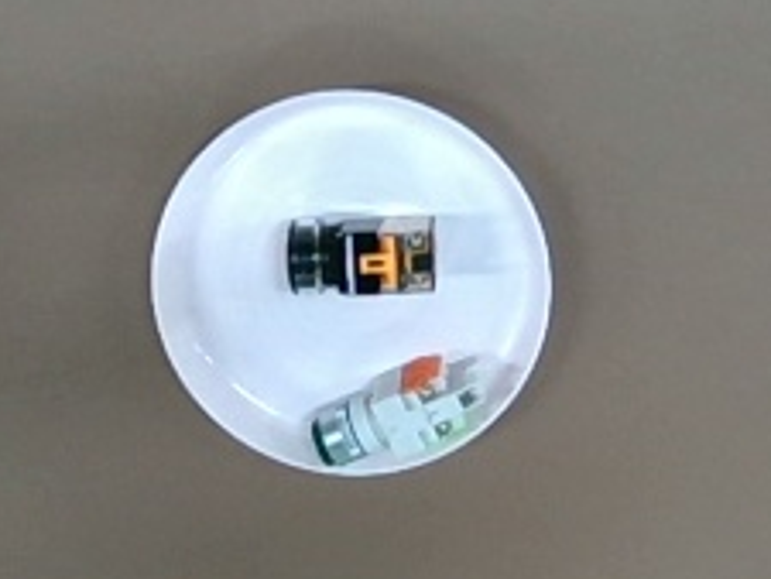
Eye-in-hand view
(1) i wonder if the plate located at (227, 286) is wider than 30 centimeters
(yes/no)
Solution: no
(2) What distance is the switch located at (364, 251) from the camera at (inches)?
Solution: about 23.3 inches
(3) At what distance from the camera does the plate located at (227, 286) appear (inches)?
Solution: about 24.7 inches
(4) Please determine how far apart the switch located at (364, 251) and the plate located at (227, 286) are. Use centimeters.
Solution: about 7.9 centimeters
